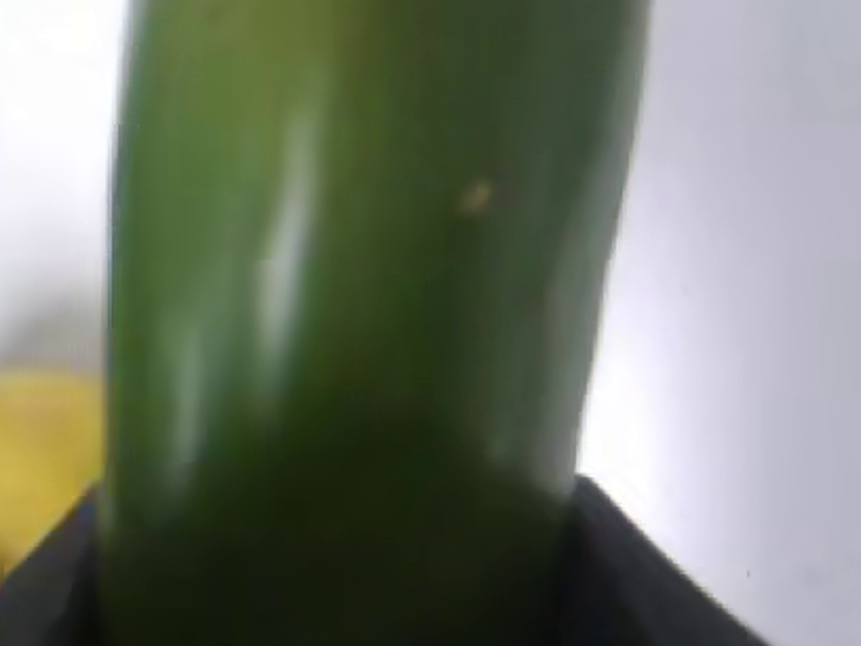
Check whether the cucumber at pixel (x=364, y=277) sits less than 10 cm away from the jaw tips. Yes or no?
yes
